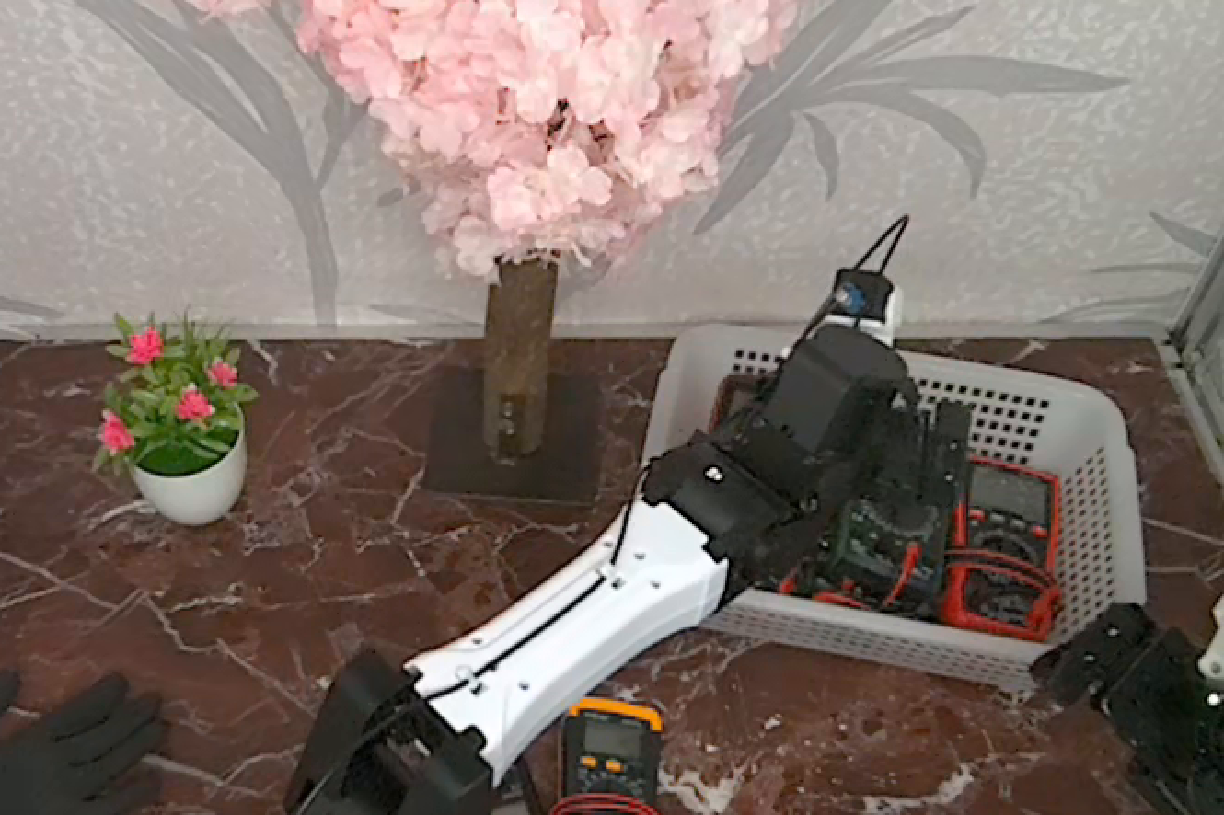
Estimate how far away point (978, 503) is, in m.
1.041
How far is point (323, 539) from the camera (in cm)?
109.6
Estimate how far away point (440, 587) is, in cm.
106.5
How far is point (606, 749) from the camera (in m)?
0.940
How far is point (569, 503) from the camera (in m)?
1.110
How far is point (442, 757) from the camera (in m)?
0.628
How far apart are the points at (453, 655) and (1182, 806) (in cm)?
40.2
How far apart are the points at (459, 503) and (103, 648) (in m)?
0.301
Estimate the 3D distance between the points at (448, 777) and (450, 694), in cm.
4.3
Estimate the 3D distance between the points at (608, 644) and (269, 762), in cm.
37.9
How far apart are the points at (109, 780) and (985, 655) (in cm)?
62.1
